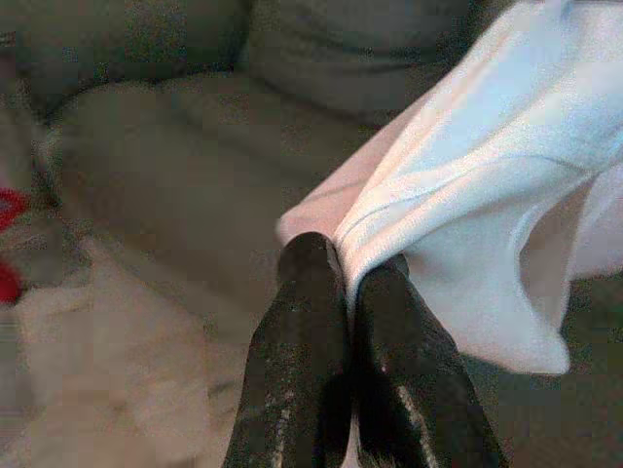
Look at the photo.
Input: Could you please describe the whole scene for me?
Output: A dark gripper is pinching a white piece of cloth, which spreads out towards the upper right. Behind it is a dark grey-green sofa, with beige material at the lower left and something red at the left edge.
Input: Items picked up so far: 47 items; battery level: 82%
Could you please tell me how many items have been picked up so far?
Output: So far, 47 items have been picked up.
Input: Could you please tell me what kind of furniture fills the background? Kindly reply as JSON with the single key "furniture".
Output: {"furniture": "sofa"}
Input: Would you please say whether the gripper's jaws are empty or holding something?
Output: The gripper's jaws are closed on a piece of fabric.
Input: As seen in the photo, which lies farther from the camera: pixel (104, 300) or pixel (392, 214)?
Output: pixel (104, 300)
